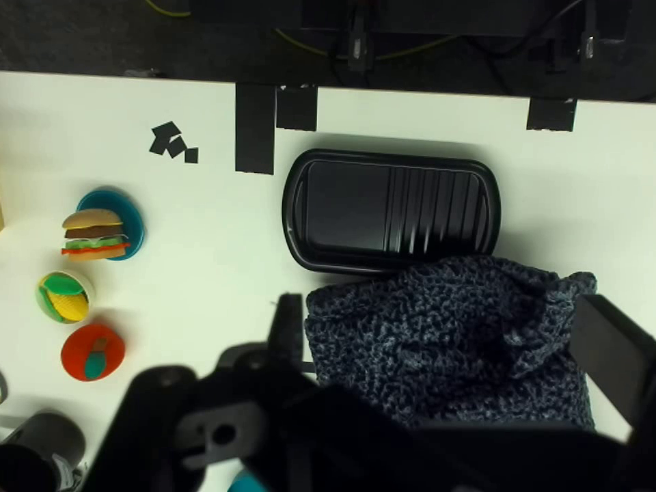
check: width of the black tray < 0.09 meters?
No.
Length of the black tray (longest side) (m)?
0.263 meters.
Depth reading at the fleece blanket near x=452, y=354 (m)?
0.549 meters.
